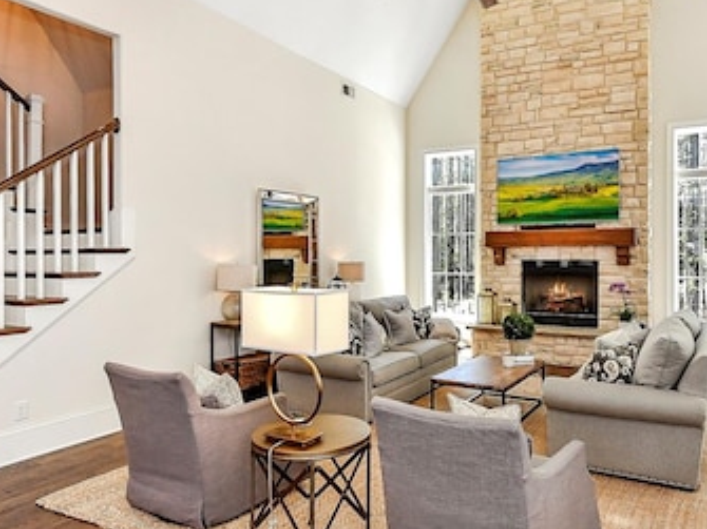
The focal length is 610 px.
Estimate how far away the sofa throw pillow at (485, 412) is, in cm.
241.3
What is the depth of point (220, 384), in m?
3.20
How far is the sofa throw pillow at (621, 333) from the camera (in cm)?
395.9
